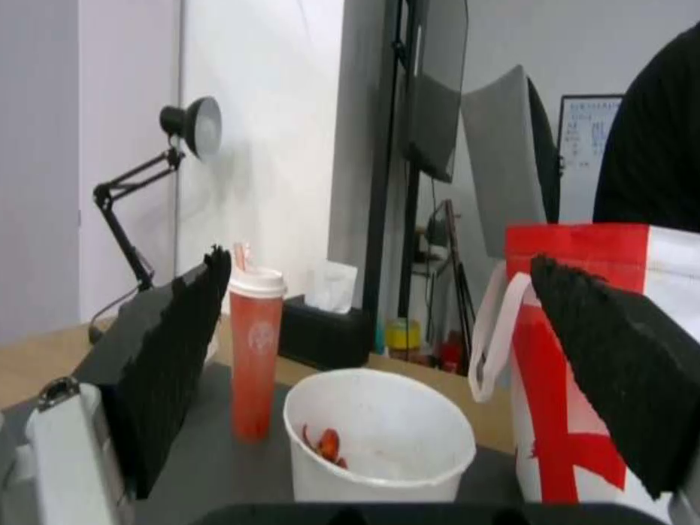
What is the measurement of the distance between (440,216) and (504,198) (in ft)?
3.335

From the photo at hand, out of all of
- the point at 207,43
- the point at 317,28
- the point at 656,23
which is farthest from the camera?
the point at 656,23

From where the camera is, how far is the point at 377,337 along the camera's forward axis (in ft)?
3.925

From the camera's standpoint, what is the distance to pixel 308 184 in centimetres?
99.6

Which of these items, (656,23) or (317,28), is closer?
(317,28)

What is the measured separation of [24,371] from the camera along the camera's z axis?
0.669m

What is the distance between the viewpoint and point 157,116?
1.150 m

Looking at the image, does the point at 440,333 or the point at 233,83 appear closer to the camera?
the point at 233,83

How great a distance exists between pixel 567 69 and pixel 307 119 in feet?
8.427

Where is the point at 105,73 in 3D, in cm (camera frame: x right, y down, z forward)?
(-80.1, -46.5, 119.3)

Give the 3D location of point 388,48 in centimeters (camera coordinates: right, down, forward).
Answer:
(10.6, -44.5, 100.9)

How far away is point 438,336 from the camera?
2894 millimetres

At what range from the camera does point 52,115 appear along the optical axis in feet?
3.819

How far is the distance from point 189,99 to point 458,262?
6.841 feet

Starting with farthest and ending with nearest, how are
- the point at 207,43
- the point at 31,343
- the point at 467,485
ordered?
the point at 207,43 → the point at 31,343 → the point at 467,485

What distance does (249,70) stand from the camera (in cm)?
104.5

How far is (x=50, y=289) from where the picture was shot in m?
1.201

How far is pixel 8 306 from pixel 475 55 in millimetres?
3077

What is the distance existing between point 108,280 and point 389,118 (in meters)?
1.024

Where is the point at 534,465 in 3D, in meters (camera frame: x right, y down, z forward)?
(0.185, 0.153, 0.361)

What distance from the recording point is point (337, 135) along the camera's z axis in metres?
0.974

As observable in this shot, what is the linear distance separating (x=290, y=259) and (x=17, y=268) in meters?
0.853

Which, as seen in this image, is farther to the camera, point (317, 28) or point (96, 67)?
point (96, 67)
